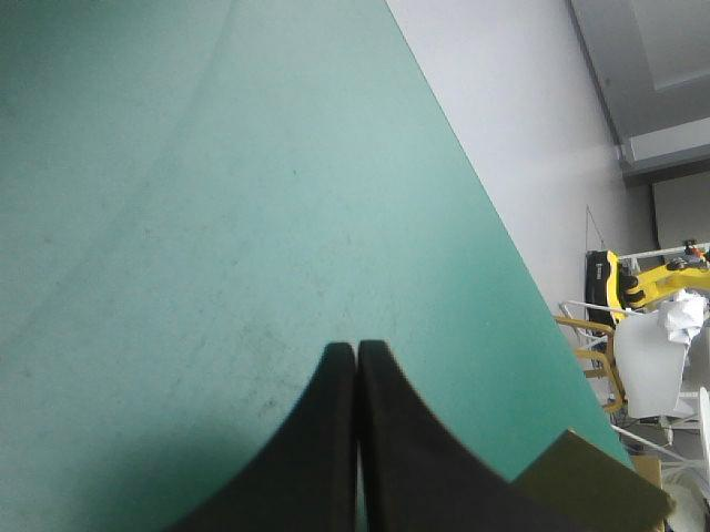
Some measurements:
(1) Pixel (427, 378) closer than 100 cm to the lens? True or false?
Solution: True.
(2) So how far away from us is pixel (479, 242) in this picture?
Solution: 61.3 cm.
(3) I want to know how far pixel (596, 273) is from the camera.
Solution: 377.9 cm.
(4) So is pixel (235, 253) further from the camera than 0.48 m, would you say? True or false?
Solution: False.
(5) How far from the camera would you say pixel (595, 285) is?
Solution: 373.8 cm.
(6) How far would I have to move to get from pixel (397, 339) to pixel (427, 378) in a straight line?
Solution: 5.4 cm.
